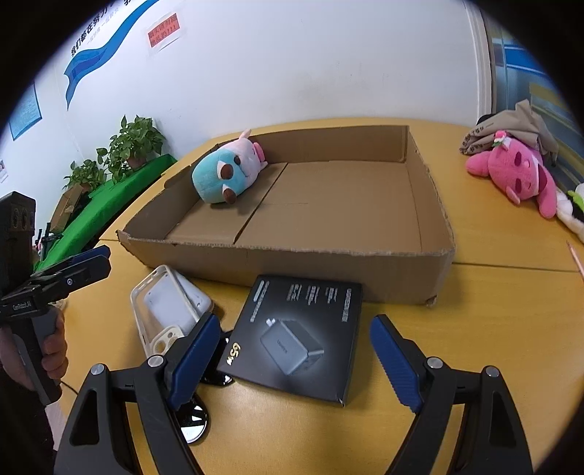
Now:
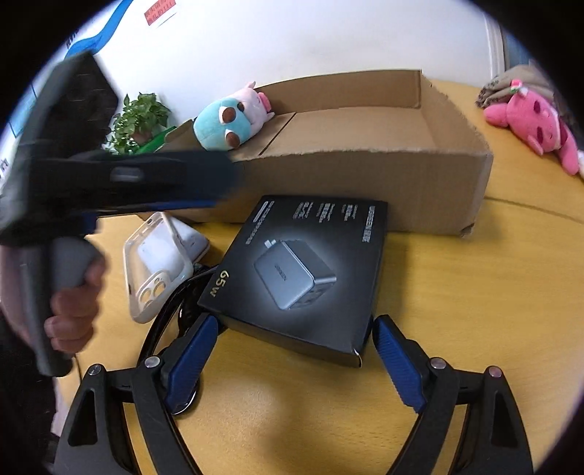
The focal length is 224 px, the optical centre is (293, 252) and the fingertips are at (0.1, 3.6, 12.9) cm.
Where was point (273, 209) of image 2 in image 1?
[269, 290]
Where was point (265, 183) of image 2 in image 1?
[262, 263]
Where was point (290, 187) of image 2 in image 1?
[282, 268]
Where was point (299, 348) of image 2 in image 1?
[299, 398]
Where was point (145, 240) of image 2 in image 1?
[150, 290]
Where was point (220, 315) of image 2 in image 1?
[237, 375]
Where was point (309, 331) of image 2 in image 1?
[306, 388]
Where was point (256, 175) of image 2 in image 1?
[254, 258]
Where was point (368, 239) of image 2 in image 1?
[346, 319]
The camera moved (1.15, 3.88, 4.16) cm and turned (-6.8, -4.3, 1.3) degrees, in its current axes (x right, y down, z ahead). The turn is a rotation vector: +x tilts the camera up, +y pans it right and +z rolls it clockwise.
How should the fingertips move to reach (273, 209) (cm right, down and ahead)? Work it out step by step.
In image 1: (269, 290)
Lens distortion: small
Without the rotation = (269, 290) rotated by (6.8, 4.3, -1.3) degrees = (287, 263)
Shift in y = 263 - 209 = 54 px
Pixels from centre = 263 - 252 = 11 px
Depth = (focal length × move down - pixels from centre × move ahead) / shift = (224 × 3.88 - 11 × 4.16) / 54 = (869.12 - 45.76) / 54 = 823.36 / 54 = 15.2 cm
Right of the camera = (x - centre x) × depth / focal length = (273 - 293) × 15.2 / 224 = -1.4 cm
Down from the camera = (y - centre y) × depth / focal length = (209 - 252) × 15.2 / 224 = -2.9 cm
Offset = (right, down, depth) - fingertips = (-1.4, -2.9, 15.2) - (0.1, 3.6, 12.9) = (-1.5, -6.5, 2.3) cm
Between the fingers? no
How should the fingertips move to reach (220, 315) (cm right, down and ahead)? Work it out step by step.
In image 1: (237, 375)
Lens distortion: too large to triangulate
Estimated depth ≈ 11.8 cm
Right of the camera ≈ -4.1 cm
Down from the camera ≈ 3.6 cm
Offset = (right, down, depth) - fingertips = (-4.1, 3.6, 11.8) - (0.1, 3.6, 12.9) = (-4.2, 0.0, -1.1) cm
Between the fingers? maybe
